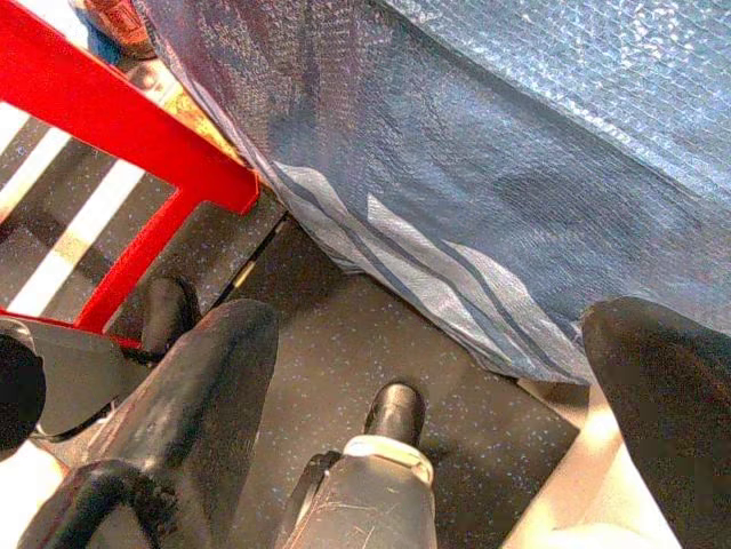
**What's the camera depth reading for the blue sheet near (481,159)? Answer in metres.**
0.177 metres

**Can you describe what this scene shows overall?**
A large piece of blue woven plastic, like a bag or tarp, fills the upper right above a dark speckled floor. A red frame with white bars stands at the left, with some colourful items partly visible behind it. Dark gripper parts reach in from the bottom and sides.

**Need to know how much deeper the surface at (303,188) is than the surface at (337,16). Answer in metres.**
0.167 metres

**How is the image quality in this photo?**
The image is grainy and harshly contrasted, with some overexposed bright areas.

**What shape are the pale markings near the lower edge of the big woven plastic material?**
Wavy, tapering stripes

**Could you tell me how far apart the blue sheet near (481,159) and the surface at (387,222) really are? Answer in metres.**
0.113 metres

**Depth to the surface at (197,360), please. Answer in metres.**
0.068 metres

